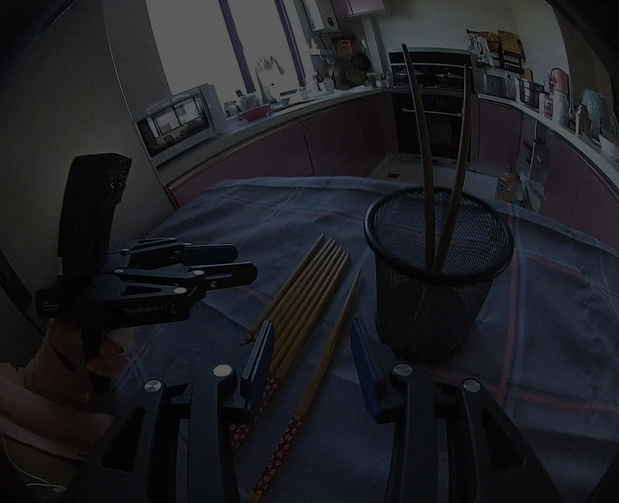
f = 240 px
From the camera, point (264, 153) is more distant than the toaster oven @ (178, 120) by 0.203m.
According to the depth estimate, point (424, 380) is 0.070m from the camera.
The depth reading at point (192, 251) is 0.192m.
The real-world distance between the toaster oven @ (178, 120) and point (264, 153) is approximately 0.384m.
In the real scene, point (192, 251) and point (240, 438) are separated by 0.159m, point to point.
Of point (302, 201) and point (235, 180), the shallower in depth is point (302, 201).
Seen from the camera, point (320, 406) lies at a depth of 0.147m.
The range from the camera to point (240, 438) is 0.136m.
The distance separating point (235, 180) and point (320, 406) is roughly 0.498m.
